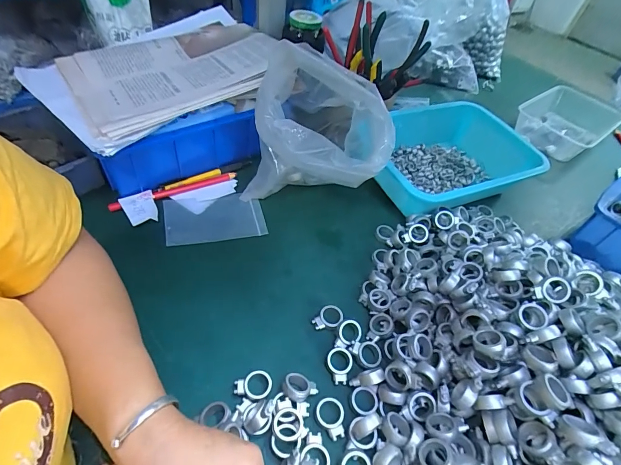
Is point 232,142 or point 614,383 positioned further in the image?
point 232,142

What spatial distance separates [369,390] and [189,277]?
23.7 cm

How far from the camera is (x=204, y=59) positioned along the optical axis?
0.55 meters

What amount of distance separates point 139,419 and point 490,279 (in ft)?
1.17

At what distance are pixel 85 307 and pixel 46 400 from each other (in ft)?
0.25

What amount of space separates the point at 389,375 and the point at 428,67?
0.67m

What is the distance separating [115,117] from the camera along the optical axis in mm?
416

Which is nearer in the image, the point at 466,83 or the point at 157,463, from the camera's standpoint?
the point at 157,463

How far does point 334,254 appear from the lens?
0.45m

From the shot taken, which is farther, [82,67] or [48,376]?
[82,67]

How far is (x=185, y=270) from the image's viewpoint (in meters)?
0.41

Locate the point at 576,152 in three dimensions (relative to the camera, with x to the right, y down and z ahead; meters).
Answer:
(0.508, -0.153, 0.657)

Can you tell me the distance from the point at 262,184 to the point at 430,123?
1.044 feet

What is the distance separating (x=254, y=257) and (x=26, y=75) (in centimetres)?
40.9

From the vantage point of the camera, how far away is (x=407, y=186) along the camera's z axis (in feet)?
1.51

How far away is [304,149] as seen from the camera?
38.8cm

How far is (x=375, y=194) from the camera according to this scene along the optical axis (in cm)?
52.5

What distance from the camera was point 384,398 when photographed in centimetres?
32.5

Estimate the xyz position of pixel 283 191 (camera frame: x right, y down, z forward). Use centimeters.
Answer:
(-4.1, -6.1, 52.0)

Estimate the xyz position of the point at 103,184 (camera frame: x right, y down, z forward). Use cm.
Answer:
(-28.7, -6.6, 47.6)

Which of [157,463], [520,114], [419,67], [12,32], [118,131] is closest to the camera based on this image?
[157,463]

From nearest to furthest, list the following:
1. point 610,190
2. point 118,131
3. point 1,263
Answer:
point 1,263
point 118,131
point 610,190

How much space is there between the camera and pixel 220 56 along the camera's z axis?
0.55 metres
